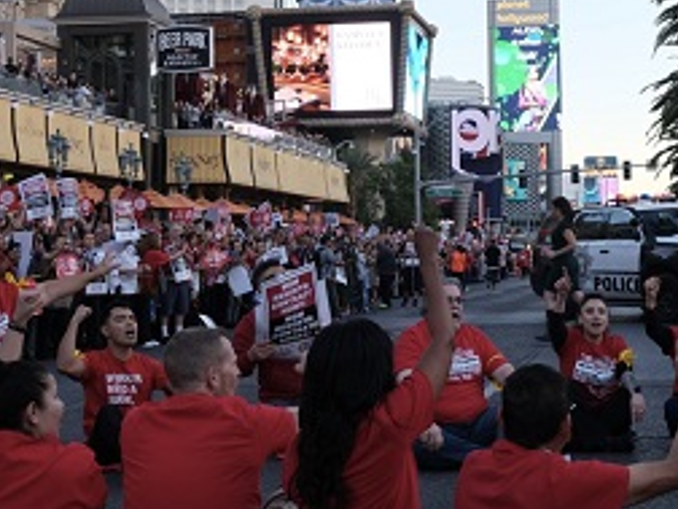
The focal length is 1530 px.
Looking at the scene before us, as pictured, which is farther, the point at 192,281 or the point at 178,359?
the point at 192,281

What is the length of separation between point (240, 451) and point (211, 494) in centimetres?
18

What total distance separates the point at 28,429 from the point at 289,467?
90 centimetres

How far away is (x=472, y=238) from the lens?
53805 millimetres

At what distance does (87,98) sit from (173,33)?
17.6ft

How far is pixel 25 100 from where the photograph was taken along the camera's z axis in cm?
4462

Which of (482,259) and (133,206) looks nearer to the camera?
(133,206)

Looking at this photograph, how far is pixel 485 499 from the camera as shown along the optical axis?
15.8 ft

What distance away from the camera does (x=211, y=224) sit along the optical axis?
2942 cm

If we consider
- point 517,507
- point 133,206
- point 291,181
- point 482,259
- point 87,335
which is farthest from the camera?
point 291,181

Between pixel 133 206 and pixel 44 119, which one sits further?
pixel 44 119

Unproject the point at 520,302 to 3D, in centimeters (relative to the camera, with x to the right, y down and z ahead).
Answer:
(414, 110, 3472)

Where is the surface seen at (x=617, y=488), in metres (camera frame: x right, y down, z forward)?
(0.84, 0.71, 4.60)

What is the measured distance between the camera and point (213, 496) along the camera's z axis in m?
5.39

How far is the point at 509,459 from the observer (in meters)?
4.83

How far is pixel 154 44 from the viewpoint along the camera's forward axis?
2124 inches

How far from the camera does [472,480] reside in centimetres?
492

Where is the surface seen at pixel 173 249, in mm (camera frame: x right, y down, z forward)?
(-2434, -88, 22929)

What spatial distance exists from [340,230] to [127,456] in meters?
30.8

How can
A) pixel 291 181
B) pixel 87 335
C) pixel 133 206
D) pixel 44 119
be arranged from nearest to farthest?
pixel 87 335 < pixel 133 206 < pixel 44 119 < pixel 291 181

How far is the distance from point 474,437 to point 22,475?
4822mm

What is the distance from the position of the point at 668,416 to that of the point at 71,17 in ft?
151

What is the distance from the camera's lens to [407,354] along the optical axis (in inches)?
351
